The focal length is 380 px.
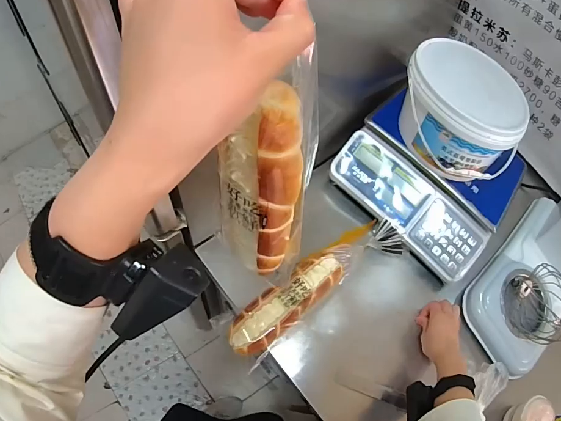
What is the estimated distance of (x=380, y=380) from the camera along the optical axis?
2.001ft

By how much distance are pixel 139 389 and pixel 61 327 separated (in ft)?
3.96

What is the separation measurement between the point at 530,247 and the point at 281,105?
694mm

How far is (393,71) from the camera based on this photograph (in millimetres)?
745

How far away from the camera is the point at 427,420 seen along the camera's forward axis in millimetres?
410

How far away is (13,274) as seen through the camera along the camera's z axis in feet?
0.56

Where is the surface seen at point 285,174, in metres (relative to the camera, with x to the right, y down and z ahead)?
(0.004, -0.025, 0.264)

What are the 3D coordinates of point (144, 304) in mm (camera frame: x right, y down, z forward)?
(-74, 52, 193)

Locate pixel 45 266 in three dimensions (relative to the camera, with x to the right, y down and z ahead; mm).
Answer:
(-119, 29, 164)

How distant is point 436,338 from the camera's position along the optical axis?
544 millimetres

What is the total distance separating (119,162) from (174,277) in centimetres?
6.9

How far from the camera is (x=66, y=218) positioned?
159 millimetres

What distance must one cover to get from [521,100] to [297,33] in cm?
59.2

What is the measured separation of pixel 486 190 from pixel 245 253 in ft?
1.72

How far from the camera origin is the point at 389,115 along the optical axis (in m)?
0.70

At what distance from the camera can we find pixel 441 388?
0.46m

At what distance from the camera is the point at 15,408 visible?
0.528 ft

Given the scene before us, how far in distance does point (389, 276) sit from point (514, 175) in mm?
360
